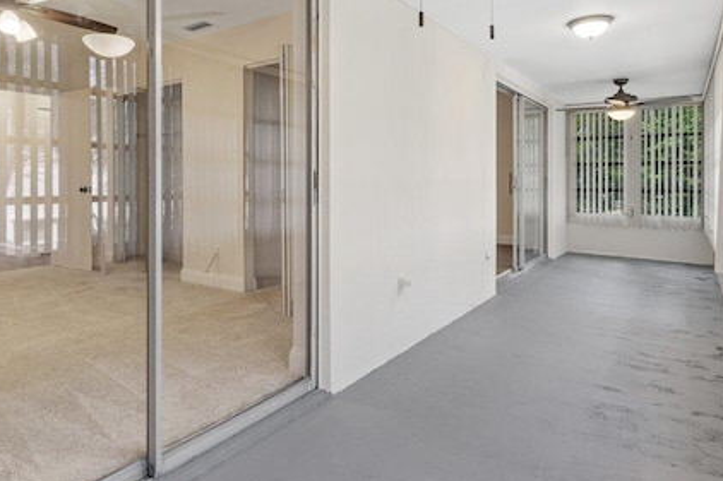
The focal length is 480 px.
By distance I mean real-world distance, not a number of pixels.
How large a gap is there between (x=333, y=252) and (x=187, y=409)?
3.95 feet

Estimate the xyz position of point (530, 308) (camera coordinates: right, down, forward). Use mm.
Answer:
(1710, 676, 5198)

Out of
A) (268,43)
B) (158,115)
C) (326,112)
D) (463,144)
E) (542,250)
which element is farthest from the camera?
(542,250)

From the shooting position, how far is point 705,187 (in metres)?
7.56

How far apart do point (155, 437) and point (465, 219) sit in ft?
11.7

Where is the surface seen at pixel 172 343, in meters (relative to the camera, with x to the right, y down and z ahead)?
(-1.24, 0.66, 3.14)

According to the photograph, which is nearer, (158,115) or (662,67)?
(158,115)

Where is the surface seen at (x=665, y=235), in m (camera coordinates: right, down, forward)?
(4.90, -0.13, 8.27)

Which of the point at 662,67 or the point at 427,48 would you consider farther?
the point at 662,67

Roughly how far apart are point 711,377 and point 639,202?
5.79 meters

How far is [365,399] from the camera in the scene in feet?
9.95

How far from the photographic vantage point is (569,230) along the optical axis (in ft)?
30.0

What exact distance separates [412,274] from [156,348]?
7.31ft

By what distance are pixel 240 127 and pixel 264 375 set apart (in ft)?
6.01

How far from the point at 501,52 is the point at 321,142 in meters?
3.30

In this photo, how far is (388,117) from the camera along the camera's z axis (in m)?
3.53

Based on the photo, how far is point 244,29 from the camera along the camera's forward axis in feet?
11.6

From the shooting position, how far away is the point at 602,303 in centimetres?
546

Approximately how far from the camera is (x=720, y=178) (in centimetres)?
539

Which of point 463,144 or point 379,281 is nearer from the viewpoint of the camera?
point 379,281

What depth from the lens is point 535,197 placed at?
8.01 meters

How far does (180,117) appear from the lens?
8.79 ft

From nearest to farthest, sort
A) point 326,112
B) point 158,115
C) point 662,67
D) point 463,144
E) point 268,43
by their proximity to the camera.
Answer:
point 158,115 → point 326,112 → point 268,43 → point 463,144 → point 662,67
